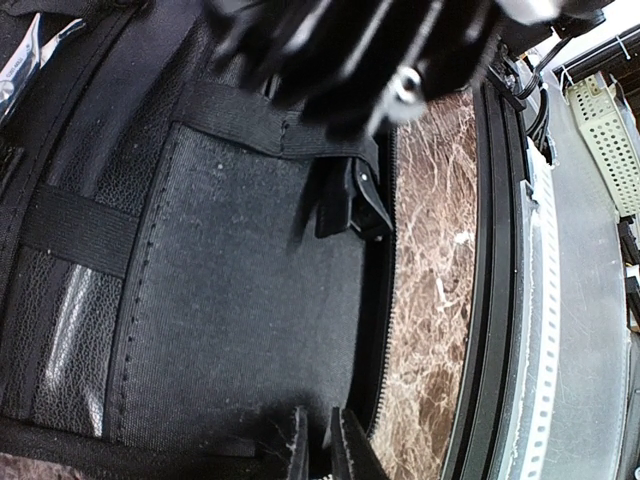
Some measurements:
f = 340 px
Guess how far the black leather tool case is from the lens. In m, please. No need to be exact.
about 0.09 m

